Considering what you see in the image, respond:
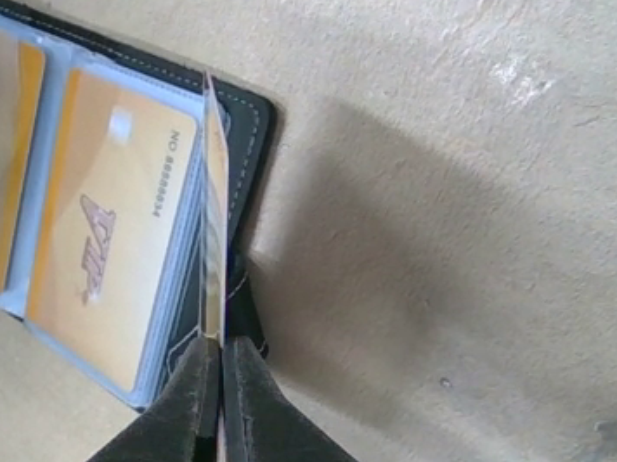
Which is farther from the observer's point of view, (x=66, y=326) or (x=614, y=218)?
(x=66, y=326)

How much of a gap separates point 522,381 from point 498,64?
0.07 meters

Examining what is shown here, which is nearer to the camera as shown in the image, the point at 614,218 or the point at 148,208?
the point at 614,218

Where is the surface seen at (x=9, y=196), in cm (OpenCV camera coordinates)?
(-10.1, -1.2, 24.6)

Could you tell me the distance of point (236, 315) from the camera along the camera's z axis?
0.20 meters

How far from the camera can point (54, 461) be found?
0.26 m

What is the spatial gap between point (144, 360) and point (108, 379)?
19 mm

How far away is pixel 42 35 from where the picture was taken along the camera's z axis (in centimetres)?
23.2

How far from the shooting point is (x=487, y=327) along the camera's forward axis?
0.17 m

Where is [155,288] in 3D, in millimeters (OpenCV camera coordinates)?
(-45, 17, 214)

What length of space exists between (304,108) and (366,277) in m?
0.05

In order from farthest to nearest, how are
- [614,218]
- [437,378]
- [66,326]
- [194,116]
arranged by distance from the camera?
[66,326], [194,116], [437,378], [614,218]

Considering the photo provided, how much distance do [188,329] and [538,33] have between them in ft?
0.39

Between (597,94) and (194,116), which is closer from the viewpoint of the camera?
(597,94)

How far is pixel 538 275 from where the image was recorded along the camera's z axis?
0.540ft

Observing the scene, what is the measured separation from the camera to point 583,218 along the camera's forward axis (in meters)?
0.16

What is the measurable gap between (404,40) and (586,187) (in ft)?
0.17

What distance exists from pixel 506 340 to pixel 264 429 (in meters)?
0.09

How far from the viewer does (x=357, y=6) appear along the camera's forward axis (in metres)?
0.18

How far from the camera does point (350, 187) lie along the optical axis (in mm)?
187

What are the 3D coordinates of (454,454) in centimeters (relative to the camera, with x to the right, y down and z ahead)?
(3.4, 5.2, 17.7)

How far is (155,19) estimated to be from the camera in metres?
0.22

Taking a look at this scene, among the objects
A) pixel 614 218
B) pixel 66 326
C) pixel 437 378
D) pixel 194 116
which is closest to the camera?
pixel 614 218
